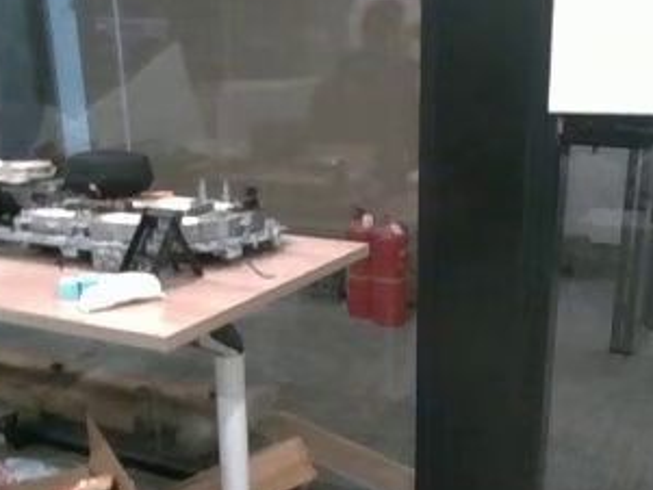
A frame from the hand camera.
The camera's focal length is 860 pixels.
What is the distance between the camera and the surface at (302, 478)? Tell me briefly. Roughly 2.02m from the viewpoint.
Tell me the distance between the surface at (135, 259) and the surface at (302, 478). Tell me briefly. Estimated: 0.75m.
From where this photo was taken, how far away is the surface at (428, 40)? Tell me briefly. 1.73m, roughly.
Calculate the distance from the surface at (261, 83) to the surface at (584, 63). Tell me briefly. Best guess: 0.73m.
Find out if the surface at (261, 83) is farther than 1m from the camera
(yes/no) Yes.
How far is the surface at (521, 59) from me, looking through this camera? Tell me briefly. Its depth is about 1.64m.
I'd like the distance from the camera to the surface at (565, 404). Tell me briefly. Close to 1.80m.
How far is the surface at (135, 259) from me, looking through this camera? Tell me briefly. I'd estimate 1.58m.
